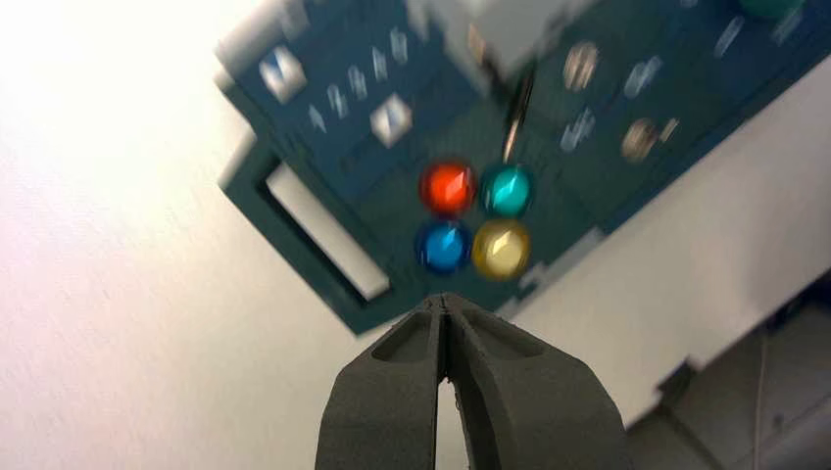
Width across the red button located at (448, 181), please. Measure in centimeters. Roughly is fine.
About 3 cm.

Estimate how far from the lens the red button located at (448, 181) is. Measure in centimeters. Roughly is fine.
About 23 cm.

